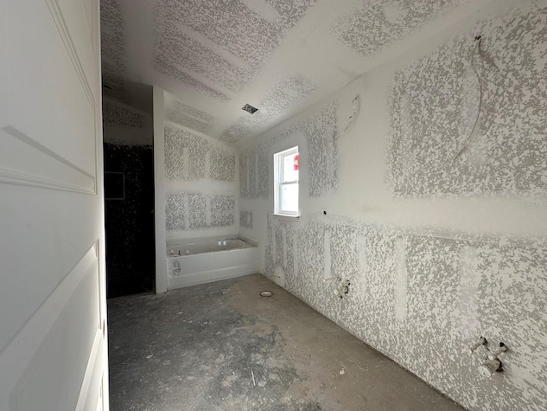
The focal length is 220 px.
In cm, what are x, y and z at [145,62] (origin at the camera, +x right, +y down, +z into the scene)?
(-135, -150, 229)

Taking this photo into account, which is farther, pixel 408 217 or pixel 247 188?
pixel 247 188

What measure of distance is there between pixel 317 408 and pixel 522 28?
2306 mm

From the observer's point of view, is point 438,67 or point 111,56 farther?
point 111,56

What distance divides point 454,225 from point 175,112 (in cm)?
369

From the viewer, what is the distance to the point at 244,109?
273cm

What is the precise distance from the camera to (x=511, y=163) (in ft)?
3.64

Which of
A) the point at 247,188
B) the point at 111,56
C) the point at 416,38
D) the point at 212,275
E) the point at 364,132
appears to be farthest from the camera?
the point at 247,188

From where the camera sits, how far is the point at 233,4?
1.40 meters

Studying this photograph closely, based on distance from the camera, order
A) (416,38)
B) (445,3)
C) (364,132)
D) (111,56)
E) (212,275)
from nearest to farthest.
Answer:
(445,3)
(416,38)
(364,132)
(111,56)
(212,275)

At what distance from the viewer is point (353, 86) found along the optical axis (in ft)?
6.30

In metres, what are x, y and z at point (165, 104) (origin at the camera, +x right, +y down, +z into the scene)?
(-1.57, -1.46, 3.13)

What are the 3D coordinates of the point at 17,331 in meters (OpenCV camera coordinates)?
(-0.33, 0.16, 0.28)

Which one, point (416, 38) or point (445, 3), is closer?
point (445, 3)

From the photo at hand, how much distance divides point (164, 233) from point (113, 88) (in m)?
2.20

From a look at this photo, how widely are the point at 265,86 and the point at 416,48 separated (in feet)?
4.15

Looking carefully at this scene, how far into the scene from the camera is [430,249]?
1.42 m

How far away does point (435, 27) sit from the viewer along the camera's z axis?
1318 mm

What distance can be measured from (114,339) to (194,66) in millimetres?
2648

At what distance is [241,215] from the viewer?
4237 mm

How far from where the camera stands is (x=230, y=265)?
344 centimetres

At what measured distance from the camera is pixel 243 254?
11.6 ft

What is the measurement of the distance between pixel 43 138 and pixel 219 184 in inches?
152
